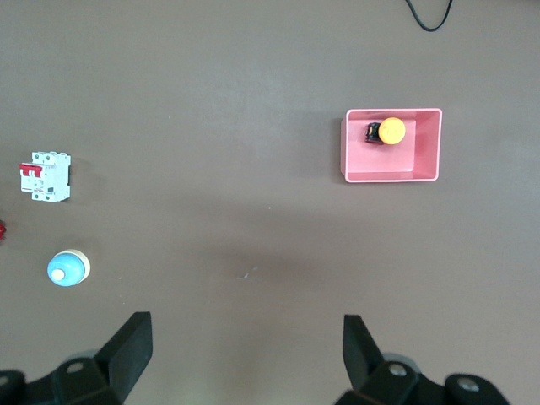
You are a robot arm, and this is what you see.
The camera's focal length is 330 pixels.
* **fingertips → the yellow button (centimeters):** 40.4
